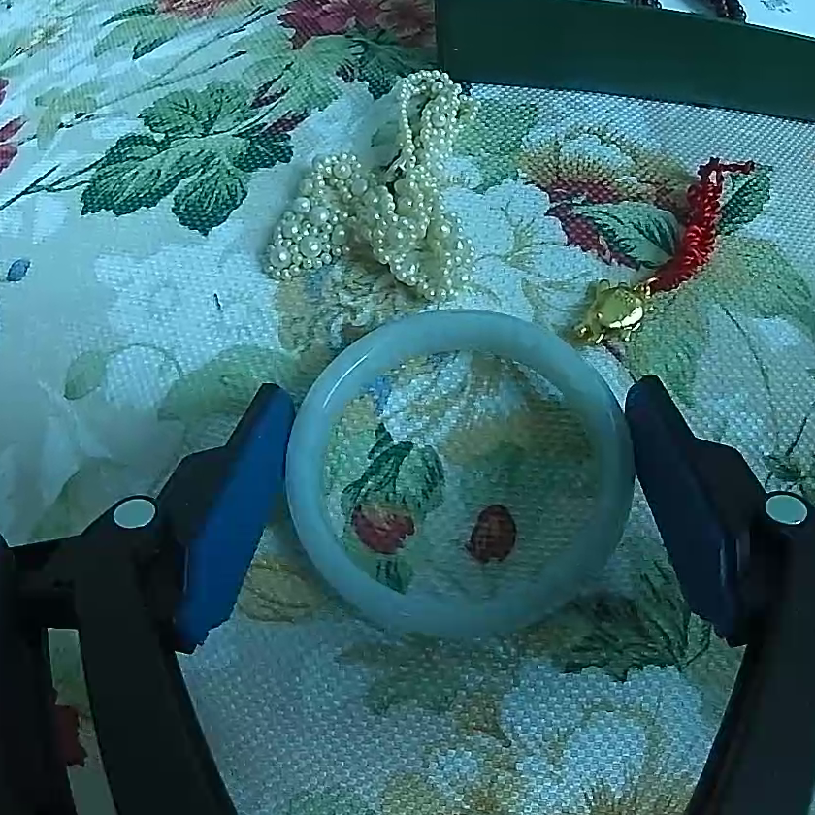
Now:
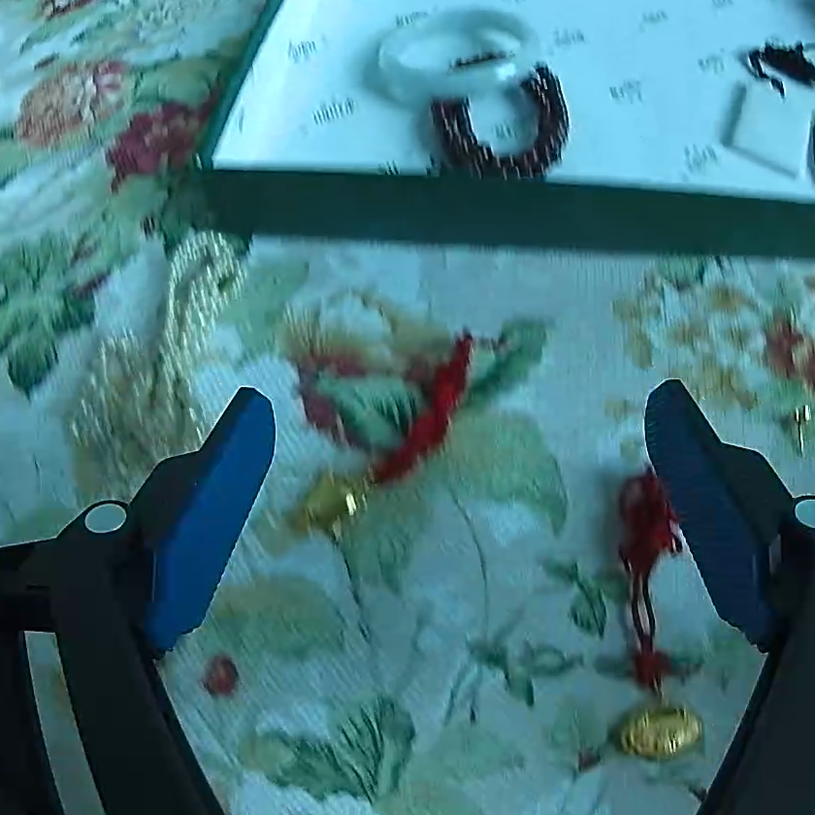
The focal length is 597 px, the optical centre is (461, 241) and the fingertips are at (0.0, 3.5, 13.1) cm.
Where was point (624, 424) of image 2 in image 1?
out of view
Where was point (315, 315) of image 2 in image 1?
[555, 147]
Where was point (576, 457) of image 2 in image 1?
out of view
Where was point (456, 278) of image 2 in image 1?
[679, 125]
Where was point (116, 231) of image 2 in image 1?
[307, 77]
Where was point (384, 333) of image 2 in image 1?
[627, 163]
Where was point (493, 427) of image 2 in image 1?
[745, 249]
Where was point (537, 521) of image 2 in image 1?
[800, 334]
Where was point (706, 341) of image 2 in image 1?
out of view
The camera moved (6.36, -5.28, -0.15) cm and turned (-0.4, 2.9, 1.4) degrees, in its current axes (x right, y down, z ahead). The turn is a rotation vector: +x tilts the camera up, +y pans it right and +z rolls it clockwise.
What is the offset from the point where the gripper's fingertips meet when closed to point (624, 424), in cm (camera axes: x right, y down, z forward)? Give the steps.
In image 1: out of view, so can't triangulate
Depth ≈ 16.2 cm
Right of the camera ≈ 4.7 cm
Down from the camera ≈ 5.3 cm
Offset = (right, down, depth) − fingertips = (4.7, 5.3, 16.2) − (0.0, 3.5, 13.1) = (4.7, 1.8, 3.1) cm
If I closed now, would that point be between the fingertips? no
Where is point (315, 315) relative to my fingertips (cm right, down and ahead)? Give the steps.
In image 1: (555, 147)
Lens distortion: small
Without the rotation = (555, 147) rotated by (0.4, -2.9, -1.4) degrees = (522, 141)
Parallax in x = 522 − 315 = 207 px
Pixels from centre = 522 − 461 = 61 px
Depth = (focal length × move right − pixels from centre × move ahead) / parallax = (597 × 6.36 − 61 × (-0.15)) / 207 = (3796.92 − (-9.15)) / 207 = 3806.07 / 207 = 18.4 cm
Right of the camera = (x − centre x) × depth / focal length = (315 − 461) × 18.4 / 597 = -4.5 cm
Down from the camera = (y − centre y) × depth / focal length = (315 − 241) × 18.4 / 597 = 2.3 cm
Offset = (right, down, depth) − fingertips = (-4.5, 2.3, 18.4) − (0.0, 3.5, 13.1) = (-4.5, -1.2, 5.3) cm
If I closed now, would that point be between the fingertips? no
